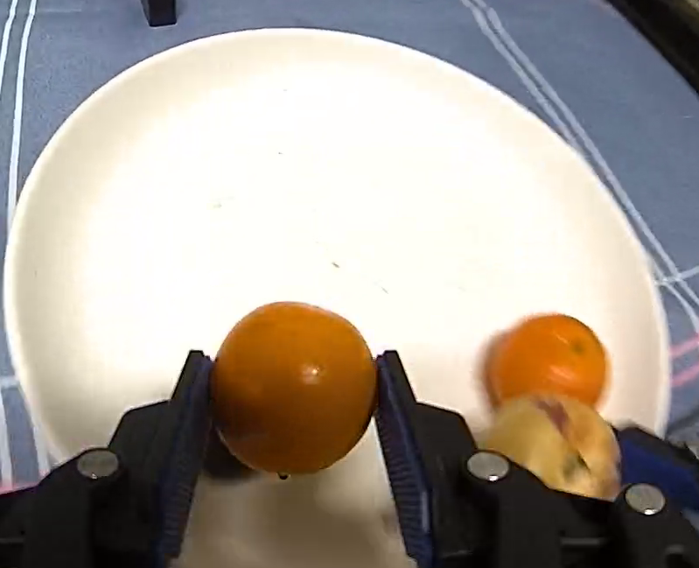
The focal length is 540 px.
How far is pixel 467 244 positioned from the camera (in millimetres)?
233

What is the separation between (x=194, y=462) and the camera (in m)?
0.10

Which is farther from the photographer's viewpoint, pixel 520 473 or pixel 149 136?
pixel 149 136

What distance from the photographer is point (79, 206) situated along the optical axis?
171 millimetres

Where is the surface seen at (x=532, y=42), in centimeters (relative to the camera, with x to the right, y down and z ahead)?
(13.5, -16.7, 34.0)

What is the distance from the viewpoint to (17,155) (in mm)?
199

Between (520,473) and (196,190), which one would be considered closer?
(520,473)

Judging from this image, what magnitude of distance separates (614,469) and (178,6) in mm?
319

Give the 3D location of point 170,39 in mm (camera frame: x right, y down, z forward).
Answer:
(-100, -137, 269)

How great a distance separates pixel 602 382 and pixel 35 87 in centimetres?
28.5

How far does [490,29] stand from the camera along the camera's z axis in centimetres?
33.3

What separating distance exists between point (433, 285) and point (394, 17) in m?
0.20

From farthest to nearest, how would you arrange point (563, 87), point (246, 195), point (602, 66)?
point (602, 66)
point (563, 87)
point (246, 195)

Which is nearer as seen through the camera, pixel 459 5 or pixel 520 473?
pixel 520 473

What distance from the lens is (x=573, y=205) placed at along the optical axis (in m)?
0.24

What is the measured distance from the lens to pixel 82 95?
0.23 m

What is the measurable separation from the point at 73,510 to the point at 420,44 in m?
0.31

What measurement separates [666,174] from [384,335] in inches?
9.48

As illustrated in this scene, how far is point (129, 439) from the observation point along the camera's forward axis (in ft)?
0.28

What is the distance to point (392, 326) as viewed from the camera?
7.98 inches

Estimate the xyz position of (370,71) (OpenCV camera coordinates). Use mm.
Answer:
(12, -105, 252)

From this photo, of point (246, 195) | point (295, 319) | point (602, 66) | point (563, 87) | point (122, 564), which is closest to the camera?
point (122, 564)
